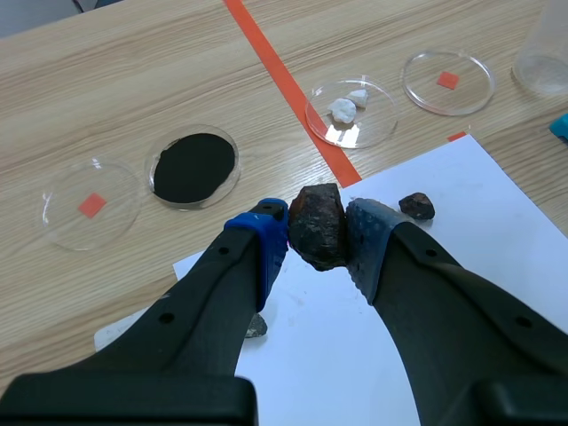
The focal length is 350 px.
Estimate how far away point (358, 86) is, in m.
0.370
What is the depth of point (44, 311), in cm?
27.5
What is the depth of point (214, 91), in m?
0.377
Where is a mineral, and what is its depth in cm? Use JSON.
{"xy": [317, 222], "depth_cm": 14.1}
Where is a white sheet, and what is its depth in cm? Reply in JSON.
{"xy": [510, 244], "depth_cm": 28.2}
